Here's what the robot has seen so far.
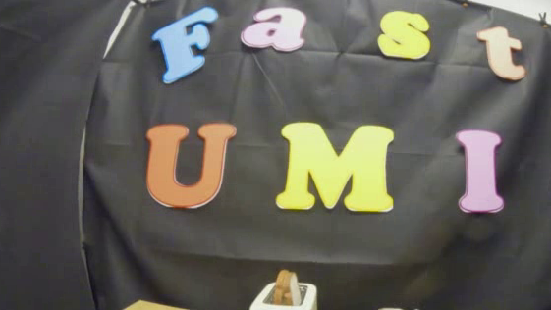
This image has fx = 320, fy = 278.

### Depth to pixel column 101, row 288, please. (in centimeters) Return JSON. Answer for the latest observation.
{"value_cm": 98.1}

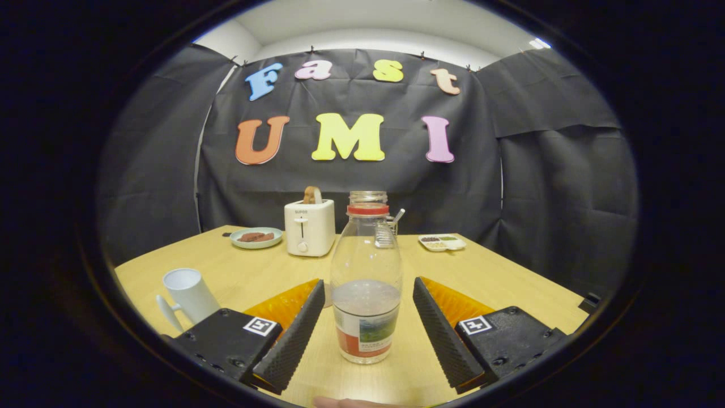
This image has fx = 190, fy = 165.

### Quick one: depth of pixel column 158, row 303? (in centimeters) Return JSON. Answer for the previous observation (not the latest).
{"value_cm": 93.9}

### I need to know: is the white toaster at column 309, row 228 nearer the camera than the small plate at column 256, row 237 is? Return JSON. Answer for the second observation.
{"value": true}

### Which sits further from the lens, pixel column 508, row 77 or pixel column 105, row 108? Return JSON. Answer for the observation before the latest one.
{"value": "pixel column 105, row 108"}

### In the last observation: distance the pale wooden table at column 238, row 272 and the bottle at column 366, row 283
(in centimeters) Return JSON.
{"value_cm": 36.3}

